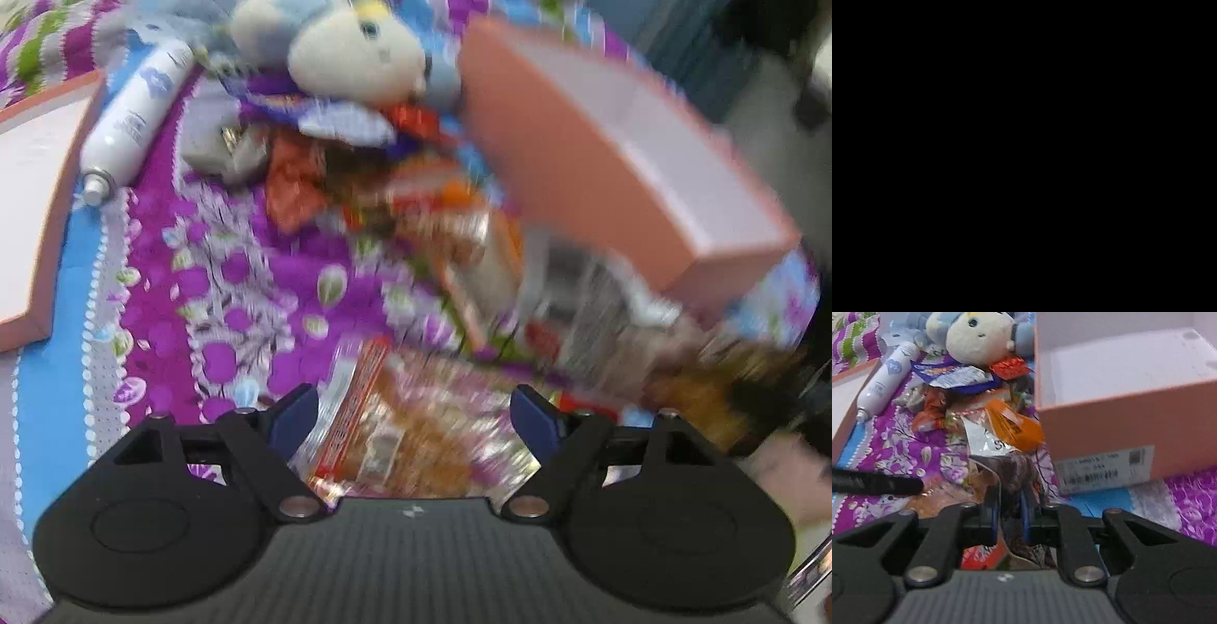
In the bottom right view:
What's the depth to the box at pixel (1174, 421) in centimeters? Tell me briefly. 21.0cm or so.
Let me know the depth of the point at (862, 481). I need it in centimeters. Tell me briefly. Around 18.6cm.
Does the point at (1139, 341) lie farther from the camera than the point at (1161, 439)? yes
